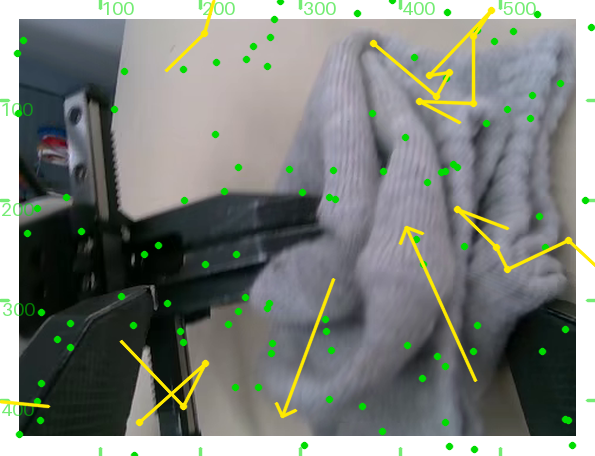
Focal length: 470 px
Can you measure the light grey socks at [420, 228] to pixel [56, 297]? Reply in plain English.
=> It comes to 0.109 metres.
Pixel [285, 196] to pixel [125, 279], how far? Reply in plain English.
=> 0.057 metres or so.
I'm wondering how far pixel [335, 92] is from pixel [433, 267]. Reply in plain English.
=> I get 0.043 metres.
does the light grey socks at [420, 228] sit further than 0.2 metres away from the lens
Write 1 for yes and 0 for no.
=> 0
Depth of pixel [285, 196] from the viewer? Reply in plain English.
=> 0.112 metres.
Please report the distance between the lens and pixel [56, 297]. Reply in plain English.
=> Around 0.132 metres.
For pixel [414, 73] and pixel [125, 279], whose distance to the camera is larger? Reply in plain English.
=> It's pixel [125, 279].
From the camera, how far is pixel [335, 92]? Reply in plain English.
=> Approximately 0.095 metres.
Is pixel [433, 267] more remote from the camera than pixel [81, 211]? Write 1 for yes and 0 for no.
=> 0
